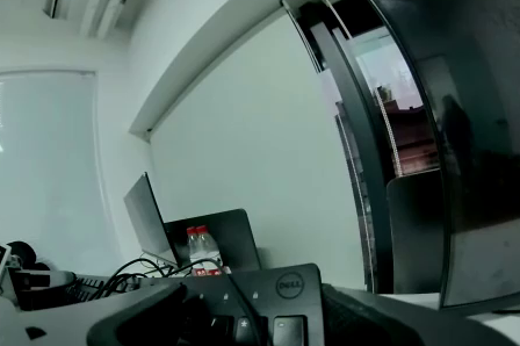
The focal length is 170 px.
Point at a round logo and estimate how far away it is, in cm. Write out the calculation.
Location: (289, 285)
Edge pixels: (280, 295), (300, 275)
Span in pixels = sqrt((300 - 280)^2 + (295 - 275)^2) = 28 px
True span ≈ 1.6 cm
Depth = focal length * true span / span in pixels = 170 * 1.6 / 28 = 9.7 cm
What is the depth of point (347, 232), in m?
0.51
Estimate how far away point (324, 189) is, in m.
0.54
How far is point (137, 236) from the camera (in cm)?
91.7
